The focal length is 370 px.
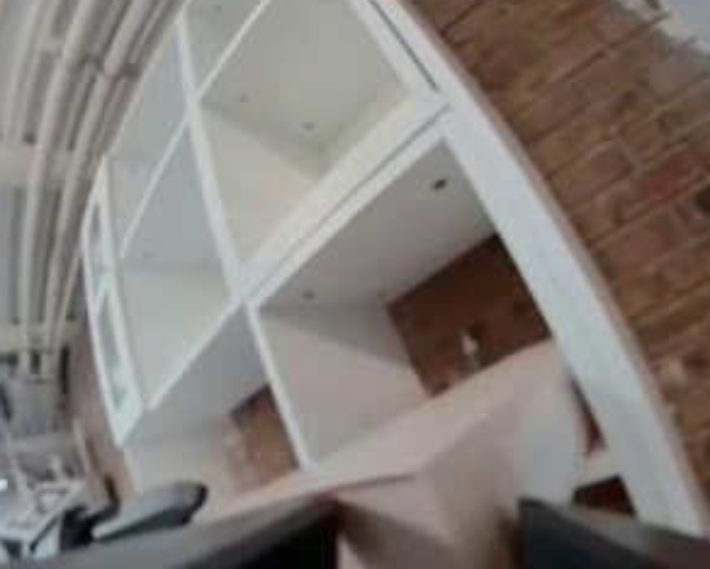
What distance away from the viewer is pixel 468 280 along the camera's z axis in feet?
1.800

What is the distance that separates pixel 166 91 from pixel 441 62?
759mm

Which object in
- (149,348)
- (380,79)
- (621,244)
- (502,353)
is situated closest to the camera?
(621,244)

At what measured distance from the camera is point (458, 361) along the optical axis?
0.553 metres

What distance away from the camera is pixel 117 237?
772mm

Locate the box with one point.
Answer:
[441, 543]

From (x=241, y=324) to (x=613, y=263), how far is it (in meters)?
0.482

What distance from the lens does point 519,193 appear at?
0.201 meters

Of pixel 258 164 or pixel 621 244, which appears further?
pixel 258 164

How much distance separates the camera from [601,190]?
420 mm

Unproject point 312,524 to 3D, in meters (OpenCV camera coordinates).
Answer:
(-0.012, 0.058, 0.079)

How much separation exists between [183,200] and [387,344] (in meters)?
0.464

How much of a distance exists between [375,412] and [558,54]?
0.580 m

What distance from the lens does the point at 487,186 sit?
0.215 metres

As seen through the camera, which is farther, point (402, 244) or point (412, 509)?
point (402, 244)

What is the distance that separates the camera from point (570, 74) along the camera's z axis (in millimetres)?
450

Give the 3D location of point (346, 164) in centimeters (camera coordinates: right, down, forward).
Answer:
(-0.8, -9.8, 29.5)

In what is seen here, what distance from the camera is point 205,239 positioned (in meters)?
0.790
